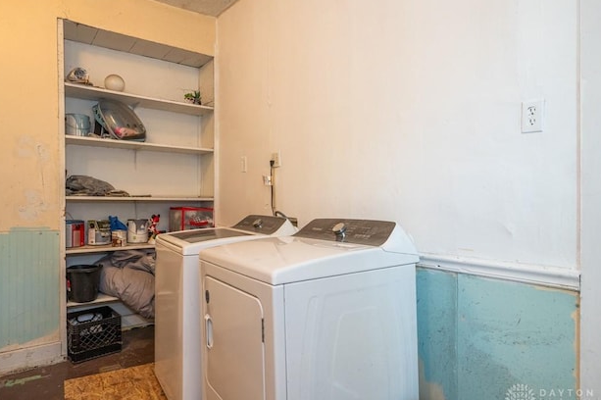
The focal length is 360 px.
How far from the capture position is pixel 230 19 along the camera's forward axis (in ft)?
9.88

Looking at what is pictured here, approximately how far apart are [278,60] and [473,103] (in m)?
1.44

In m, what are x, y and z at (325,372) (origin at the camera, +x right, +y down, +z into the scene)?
(0.08, 0.56, 1.16)

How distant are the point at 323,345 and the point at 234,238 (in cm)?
84

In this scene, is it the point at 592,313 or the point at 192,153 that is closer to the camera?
the point at 592,313

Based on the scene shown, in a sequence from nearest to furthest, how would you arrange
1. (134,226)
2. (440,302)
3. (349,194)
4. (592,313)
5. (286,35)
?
(592,313) → (440,302) → (349,194) → (286,35) → (134,226)

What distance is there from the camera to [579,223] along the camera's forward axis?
1082mm

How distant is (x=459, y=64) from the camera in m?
1.38

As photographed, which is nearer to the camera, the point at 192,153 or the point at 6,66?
the point at 6,66

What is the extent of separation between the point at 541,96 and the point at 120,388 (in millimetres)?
2512

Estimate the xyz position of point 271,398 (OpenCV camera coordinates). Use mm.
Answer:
(-89, 602, 1084)

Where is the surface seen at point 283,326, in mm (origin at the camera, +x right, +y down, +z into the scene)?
(-50, 381, 1073)

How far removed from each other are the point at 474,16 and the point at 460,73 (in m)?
0.20

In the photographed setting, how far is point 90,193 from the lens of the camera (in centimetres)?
274

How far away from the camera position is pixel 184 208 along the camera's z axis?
10.3 feet

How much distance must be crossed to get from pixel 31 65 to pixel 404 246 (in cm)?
271

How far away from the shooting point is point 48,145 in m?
2.50

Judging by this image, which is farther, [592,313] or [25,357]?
[25,357]

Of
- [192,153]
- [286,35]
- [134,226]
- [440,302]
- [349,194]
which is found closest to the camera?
[440,302]

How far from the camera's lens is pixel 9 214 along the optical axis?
7.84 ft

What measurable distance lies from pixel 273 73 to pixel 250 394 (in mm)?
1978

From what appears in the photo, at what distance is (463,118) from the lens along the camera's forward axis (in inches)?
54.1

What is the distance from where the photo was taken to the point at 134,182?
3202 millimetres
